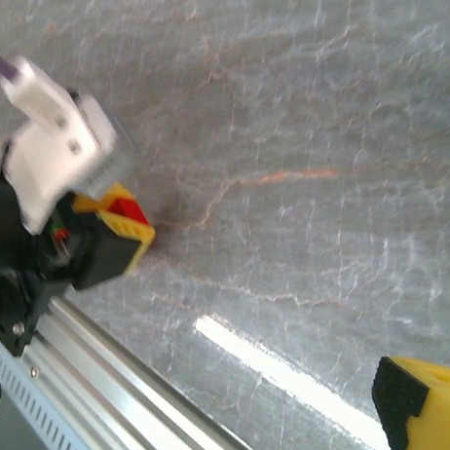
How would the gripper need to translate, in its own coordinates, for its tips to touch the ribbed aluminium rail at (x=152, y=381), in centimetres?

2.7 to the left / 17.6 down / 15.9 forward

